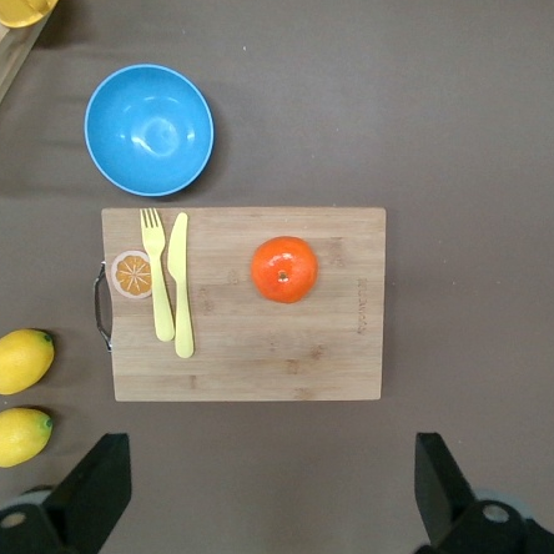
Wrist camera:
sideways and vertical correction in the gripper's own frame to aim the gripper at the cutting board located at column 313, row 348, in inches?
Right: 0.8 in, then down: 3.1 in.
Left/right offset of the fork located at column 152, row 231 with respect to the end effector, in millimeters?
Left: 165 mm.
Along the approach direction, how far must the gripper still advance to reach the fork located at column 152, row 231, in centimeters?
About 39.6 cm.
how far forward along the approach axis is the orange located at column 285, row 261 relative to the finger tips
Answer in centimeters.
About 35.0 cm.
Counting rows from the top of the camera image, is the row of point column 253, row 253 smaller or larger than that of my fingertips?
Smaller.
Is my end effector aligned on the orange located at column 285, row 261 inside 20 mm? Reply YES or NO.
NO.
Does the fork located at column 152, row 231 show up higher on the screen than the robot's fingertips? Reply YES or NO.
YES.
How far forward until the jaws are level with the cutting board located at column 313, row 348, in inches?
About 16.3 in.
